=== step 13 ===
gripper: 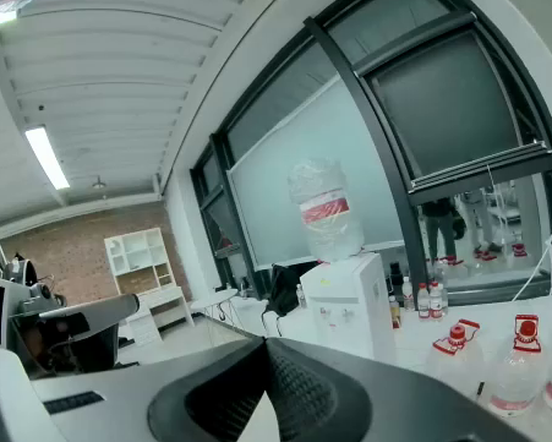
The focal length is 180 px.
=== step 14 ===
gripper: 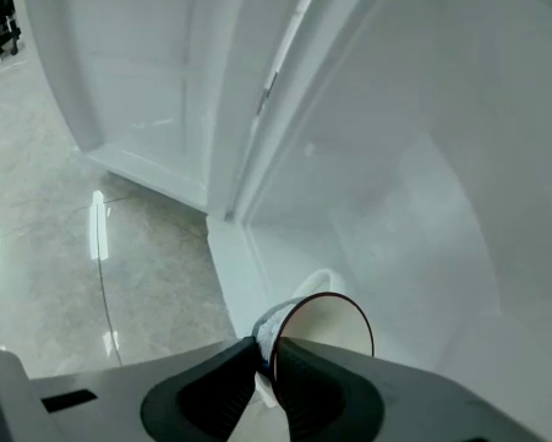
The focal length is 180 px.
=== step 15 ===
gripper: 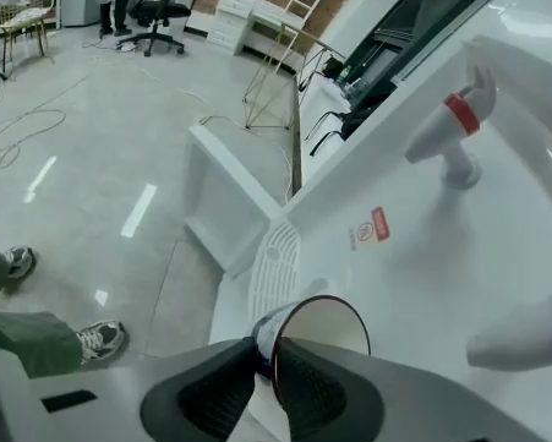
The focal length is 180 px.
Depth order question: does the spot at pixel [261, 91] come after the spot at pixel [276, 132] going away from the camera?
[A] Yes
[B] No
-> A
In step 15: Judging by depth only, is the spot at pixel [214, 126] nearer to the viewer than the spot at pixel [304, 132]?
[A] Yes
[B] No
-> A
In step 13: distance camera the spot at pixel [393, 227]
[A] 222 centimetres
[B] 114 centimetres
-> B
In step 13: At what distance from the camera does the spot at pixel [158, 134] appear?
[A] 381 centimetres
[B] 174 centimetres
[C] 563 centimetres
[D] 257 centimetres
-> D
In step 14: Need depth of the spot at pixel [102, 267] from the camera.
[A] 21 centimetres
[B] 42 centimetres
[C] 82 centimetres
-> A
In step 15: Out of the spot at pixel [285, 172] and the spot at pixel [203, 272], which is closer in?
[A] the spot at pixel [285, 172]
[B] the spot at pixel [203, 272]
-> B
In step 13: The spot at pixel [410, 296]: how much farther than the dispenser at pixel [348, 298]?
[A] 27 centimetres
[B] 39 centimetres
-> A
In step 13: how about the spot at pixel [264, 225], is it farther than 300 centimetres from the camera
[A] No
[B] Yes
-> A
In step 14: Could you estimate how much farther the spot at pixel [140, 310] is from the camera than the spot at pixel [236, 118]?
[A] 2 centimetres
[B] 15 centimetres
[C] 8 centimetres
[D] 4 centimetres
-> C
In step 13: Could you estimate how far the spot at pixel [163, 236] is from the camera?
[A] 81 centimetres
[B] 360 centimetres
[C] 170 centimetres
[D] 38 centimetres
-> B
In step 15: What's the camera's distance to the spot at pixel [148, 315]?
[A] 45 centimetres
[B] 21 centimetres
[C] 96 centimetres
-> A
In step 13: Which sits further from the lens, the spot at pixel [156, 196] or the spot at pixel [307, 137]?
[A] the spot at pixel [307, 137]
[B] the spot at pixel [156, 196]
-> B
